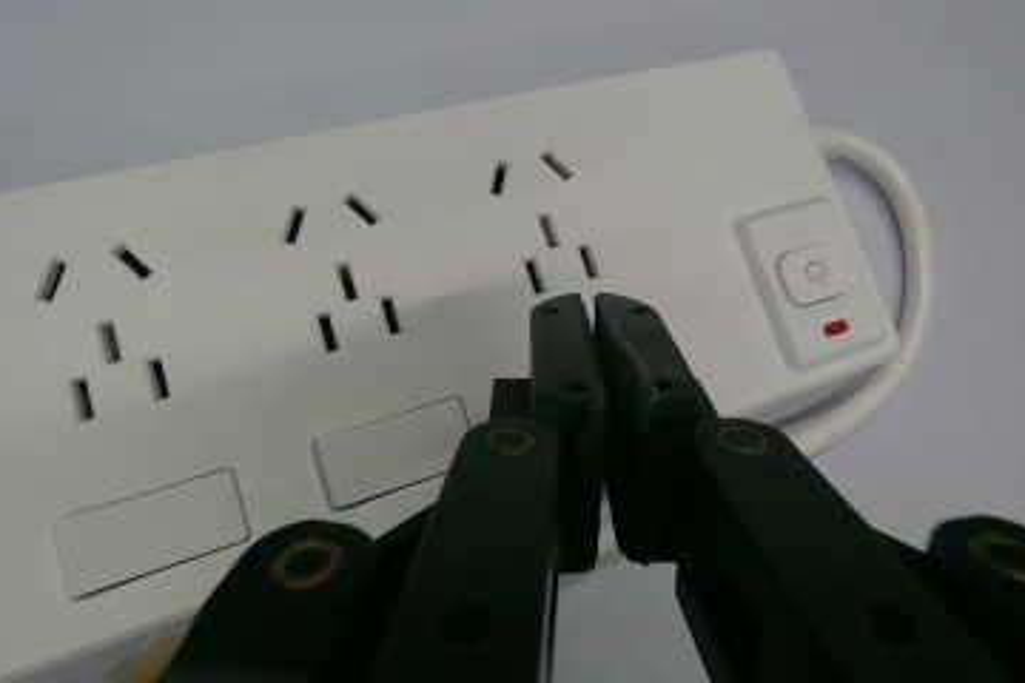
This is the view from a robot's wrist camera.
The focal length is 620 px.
Horizontal direction for moving the power strip to the switch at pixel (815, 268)? (left/right)
Format: JSON
=> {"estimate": "right"}
Is the switch narrow enough to fit between gripper fingers that open to 2.9 cm? Format: JSON
=> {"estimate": true}
